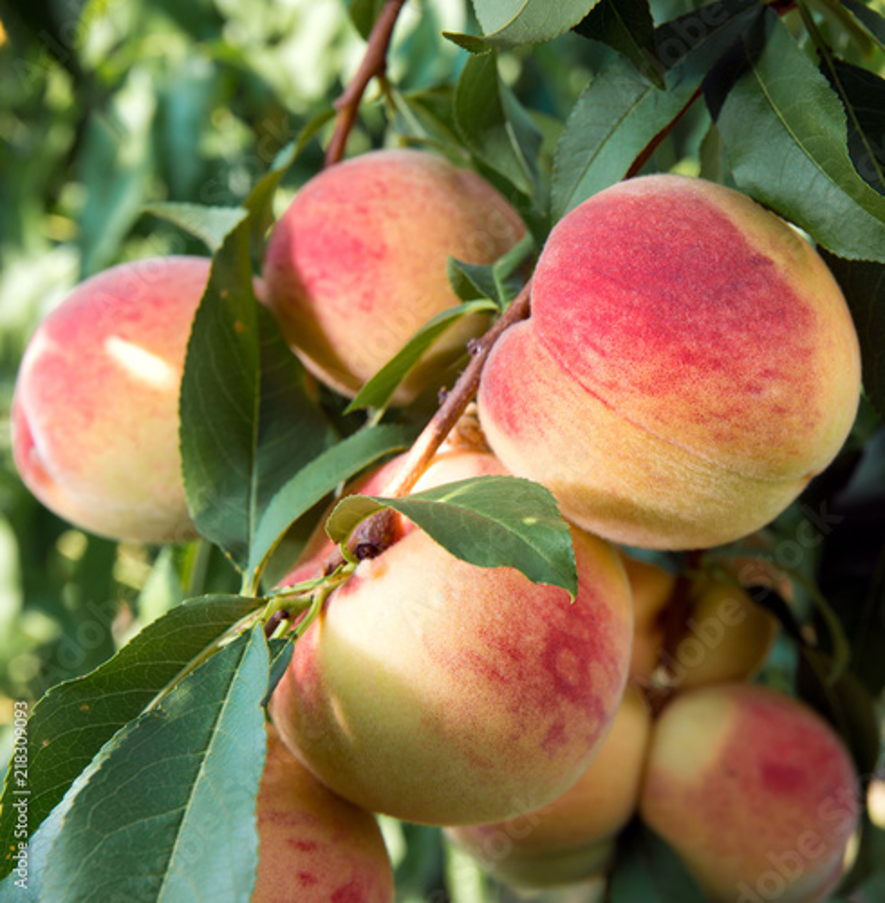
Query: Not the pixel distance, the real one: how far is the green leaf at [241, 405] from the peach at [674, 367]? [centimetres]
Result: That's roughly 11.8 cm.
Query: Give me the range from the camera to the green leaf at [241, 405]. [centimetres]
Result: Roughly 35.4 cm from the viewpoint.
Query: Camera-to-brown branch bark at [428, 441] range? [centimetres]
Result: Maybe 29.9 cm.
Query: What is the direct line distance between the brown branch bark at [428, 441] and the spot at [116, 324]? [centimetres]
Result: Best guess: 10.9 cm.
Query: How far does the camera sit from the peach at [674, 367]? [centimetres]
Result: The peach at [674, 367] sits about 27.5 cm away.
